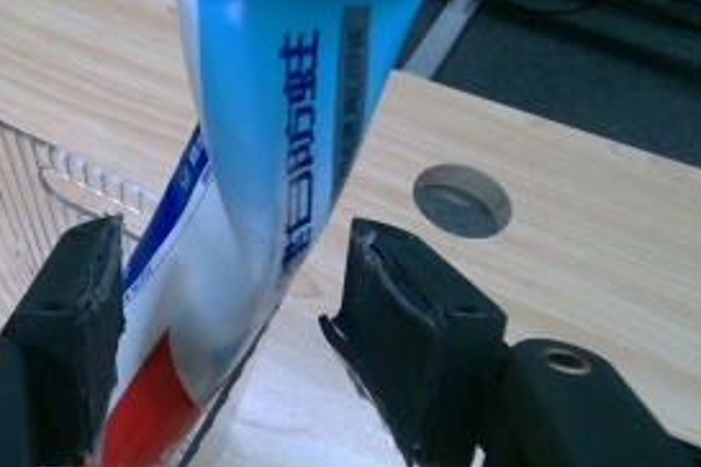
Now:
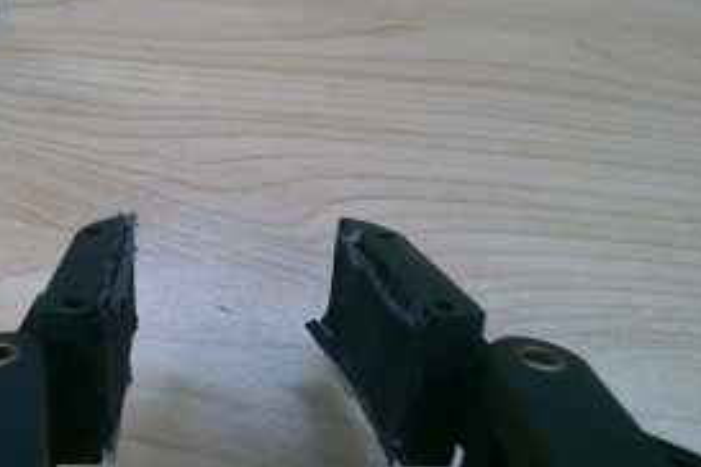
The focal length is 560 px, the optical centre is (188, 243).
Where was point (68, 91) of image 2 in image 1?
out of view
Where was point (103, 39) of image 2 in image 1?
out of view
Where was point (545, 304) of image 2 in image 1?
out of view
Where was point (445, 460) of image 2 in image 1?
on the gripper
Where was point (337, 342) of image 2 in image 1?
on the gripper
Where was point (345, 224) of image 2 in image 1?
on the gripper
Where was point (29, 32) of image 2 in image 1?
[258, 463]
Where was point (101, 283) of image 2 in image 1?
on the gripper
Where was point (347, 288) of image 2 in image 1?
on the gripper
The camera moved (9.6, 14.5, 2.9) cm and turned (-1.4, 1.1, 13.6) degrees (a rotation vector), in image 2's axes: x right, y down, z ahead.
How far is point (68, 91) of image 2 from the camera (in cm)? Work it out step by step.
In image 1: out of view, so can't triangulate
Depth by eye ≈ 17.3 cm
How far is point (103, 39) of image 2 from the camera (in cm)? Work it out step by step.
In image 1: out of view, so can't triangulate
Depth by eye ≈ 18.4 cm
